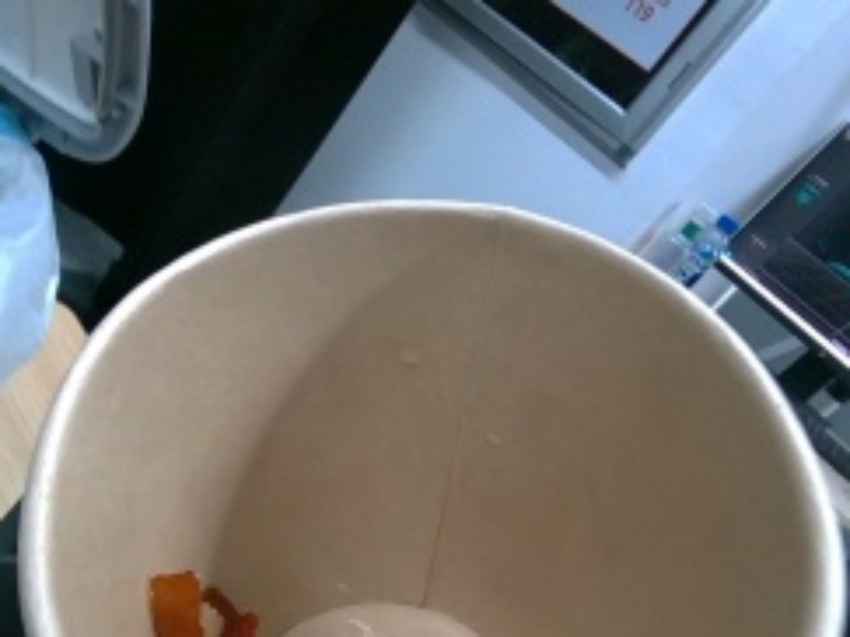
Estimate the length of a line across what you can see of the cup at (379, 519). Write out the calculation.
True size ≈ 7.3 cm
Endpoints: (26, 519), (834, 519)
Apparent size = 834 - 26 = 808 px
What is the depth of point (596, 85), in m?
1.344
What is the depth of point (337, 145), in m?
1.706
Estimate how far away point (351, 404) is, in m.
0.122
